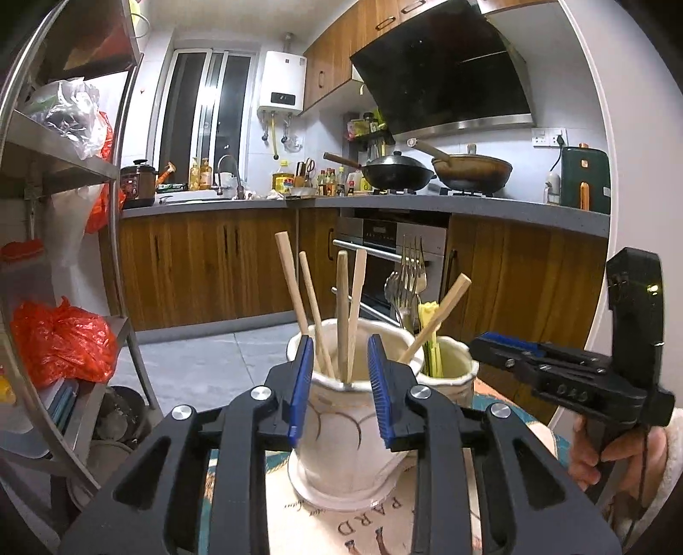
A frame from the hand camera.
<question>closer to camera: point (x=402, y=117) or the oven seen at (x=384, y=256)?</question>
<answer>the oven seen at (x=384, y=256)</answer>
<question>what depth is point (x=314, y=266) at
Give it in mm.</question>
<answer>1409mm</answer>
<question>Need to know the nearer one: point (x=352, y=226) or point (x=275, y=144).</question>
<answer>point (x=352, y=226)</answer>
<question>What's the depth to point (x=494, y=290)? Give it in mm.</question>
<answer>543mm</answer>
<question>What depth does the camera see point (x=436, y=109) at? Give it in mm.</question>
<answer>1055mm</answer>
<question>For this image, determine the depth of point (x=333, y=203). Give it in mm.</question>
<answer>1113mm</answer>
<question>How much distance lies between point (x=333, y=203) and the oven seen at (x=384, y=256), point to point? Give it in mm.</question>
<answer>422mm</answer>
